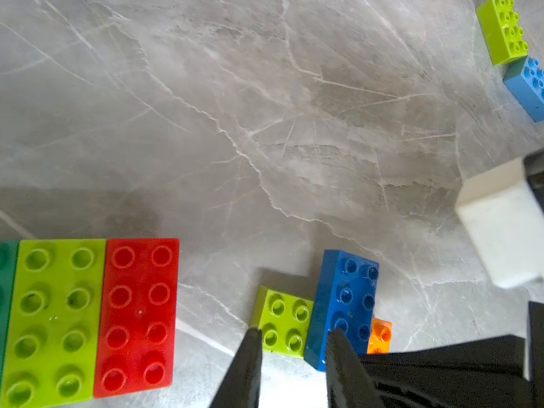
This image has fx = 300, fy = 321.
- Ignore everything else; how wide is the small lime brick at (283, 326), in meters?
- Approximately 0.036 meters.
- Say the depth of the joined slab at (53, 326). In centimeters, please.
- The camera is 12.4 centimeters from the joined slab at (53, 326).
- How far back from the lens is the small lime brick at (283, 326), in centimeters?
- I'd estimate 18.0 centimeters.
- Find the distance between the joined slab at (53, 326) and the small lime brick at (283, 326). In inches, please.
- ~4.4 inches
